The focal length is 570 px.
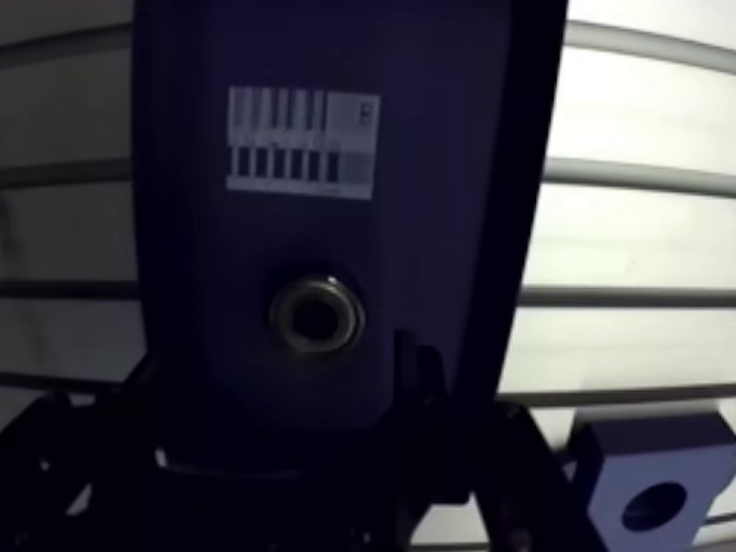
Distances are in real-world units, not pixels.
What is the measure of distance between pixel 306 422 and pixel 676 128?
0.614 feet

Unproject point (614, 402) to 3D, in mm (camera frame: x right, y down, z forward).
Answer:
(112, 58, 234)

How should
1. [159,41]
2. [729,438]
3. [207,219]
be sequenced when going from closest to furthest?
[159,41] < [207,219] < [729,438]

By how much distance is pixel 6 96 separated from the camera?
0.181 meters

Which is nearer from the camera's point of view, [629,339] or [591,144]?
[591,144]

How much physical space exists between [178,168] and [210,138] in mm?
16

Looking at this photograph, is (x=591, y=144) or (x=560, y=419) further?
(x=560, y=419)

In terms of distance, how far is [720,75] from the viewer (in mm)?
171

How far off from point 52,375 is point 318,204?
156 millimetres

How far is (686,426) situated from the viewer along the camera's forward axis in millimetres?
226

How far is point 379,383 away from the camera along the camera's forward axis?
21.9 centimetres

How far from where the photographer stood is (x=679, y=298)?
0.213m

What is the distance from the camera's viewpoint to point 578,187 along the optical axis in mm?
192

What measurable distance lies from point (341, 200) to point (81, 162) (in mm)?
104

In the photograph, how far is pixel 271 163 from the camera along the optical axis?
7.33 inches

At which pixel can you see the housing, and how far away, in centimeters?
(614,454), 21.4 centimeters

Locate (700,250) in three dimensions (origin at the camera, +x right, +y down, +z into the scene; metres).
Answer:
(0.134, -0.011, 0.200)

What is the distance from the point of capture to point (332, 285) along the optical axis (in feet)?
0.638
